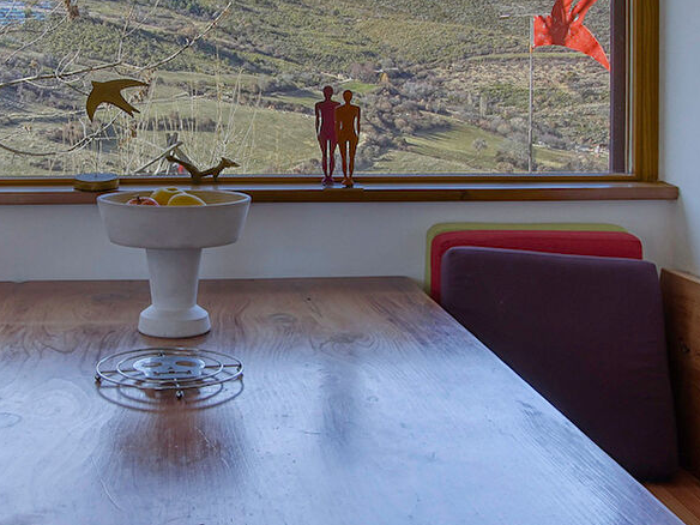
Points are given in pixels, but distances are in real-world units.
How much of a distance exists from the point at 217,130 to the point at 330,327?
105 cm

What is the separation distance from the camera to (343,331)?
2.20 metres

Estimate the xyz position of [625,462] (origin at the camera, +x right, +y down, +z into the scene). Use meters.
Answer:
(0.57, 0.42, 2.71)

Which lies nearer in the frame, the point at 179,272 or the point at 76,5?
the point at 179,272

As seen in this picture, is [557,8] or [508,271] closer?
[508,271]

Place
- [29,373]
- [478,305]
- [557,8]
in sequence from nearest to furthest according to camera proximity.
[29,373], [478,305], [557,8]

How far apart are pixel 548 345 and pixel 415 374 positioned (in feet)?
3.03

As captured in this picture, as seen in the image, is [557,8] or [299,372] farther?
[557,8]

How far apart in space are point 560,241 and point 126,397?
1.50m

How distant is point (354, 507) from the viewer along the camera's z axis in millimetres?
1232

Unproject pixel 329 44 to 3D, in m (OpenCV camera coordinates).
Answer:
(-0.06, -0.54, 3.18)

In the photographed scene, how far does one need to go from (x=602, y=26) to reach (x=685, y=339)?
0.86 meters

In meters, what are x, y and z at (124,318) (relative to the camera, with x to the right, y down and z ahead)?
(-0.42, 0.10, 2.30)

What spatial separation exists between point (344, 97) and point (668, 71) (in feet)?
2.58

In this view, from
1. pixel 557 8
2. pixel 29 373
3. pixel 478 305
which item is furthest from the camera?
pixel 557 8

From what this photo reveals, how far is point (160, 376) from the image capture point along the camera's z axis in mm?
1785

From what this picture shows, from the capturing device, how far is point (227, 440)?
1469 mm

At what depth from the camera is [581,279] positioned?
276 centimetres

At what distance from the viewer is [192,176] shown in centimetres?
262

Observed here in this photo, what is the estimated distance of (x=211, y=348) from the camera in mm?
2026

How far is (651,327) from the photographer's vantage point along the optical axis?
2.78 metres

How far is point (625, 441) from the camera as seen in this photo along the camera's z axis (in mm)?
2712

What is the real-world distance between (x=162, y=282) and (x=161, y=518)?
0.98m
